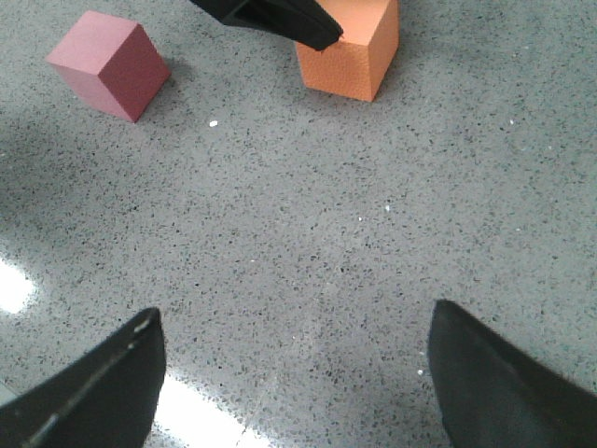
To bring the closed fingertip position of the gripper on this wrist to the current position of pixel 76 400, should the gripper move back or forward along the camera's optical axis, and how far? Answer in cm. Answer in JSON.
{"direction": "back", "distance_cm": 4.2}

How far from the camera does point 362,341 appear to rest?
287mm

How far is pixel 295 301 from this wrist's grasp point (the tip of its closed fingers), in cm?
19.2

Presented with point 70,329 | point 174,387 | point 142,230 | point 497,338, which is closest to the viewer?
point 497,338

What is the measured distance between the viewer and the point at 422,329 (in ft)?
0.931

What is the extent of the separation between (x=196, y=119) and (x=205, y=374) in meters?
0.211

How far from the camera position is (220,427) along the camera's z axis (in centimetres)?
28.0

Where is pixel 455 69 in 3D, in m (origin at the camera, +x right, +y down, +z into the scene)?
(0.128, -0.114, 0.368)

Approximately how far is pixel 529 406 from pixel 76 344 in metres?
0.318

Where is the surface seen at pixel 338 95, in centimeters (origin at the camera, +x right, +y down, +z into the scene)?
(3.5, -9.7, 37.9)

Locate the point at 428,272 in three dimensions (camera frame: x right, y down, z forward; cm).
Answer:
(8.6, 3.8, 29.9)

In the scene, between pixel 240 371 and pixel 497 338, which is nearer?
pixel 497 338

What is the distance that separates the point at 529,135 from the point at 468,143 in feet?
0.135

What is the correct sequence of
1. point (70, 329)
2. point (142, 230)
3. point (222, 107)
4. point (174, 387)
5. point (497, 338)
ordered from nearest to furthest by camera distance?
1. point (497, 338)
2. point (174, 387)
3. point (70, 329)
4. point (142, 230)
5. point (222, 107)

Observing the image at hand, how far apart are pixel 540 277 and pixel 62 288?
0.329 metres

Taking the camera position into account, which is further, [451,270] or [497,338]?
[451,270]

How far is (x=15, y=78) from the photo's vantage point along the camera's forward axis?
18.14 inches

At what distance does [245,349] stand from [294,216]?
0.099 meters

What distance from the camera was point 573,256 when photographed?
287mm

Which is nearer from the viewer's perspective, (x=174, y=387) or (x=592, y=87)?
(x=174, y=387)

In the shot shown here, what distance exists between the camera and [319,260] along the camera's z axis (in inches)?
12.44

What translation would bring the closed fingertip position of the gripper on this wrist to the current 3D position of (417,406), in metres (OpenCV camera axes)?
(0.067, 0.079, 0.149)

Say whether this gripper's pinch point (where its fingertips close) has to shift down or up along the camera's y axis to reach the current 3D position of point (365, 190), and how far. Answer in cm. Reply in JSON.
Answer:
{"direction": "up", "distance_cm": 4.8}

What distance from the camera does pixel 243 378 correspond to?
0.290 m

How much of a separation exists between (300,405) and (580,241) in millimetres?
201

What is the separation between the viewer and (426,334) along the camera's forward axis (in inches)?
11.10

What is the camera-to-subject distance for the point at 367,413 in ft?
0.881
